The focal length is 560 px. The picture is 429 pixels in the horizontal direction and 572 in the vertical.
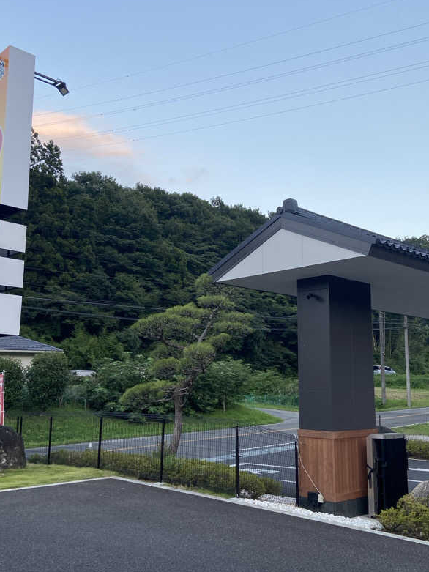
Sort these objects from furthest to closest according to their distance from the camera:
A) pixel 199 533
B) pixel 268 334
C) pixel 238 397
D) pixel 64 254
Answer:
pixel 268 334 > pixel 64 254 > pixel 238 397 > pixel 199 533

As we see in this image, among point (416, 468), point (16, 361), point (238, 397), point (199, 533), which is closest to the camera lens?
point (199, 533)

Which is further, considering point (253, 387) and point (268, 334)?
point (268, 334)

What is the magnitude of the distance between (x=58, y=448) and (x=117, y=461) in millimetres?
8360

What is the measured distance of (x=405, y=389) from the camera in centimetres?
6403

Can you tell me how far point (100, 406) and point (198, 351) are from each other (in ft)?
56.5

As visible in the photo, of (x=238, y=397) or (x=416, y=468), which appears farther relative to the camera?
(x=238, y=397)

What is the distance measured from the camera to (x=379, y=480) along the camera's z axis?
33.1 ft

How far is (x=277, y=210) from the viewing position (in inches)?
447

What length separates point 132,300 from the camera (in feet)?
190

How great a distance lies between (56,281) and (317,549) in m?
49.6

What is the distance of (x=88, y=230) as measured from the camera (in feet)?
198

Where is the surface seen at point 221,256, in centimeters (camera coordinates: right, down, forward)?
(87, -368, 7042)

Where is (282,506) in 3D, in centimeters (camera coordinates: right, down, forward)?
(127, 412, 1035)

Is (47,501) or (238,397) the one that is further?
(238,397)

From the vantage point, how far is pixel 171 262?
212 feet

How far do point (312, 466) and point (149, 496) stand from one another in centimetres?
317

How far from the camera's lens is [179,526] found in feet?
27.8

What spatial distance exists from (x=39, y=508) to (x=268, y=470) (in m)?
8.12

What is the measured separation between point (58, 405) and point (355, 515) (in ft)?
73.7

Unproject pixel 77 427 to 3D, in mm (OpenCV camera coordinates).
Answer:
(-6539, 6733, 26334)

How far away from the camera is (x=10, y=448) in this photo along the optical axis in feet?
45.6

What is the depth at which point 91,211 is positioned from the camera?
6200cm
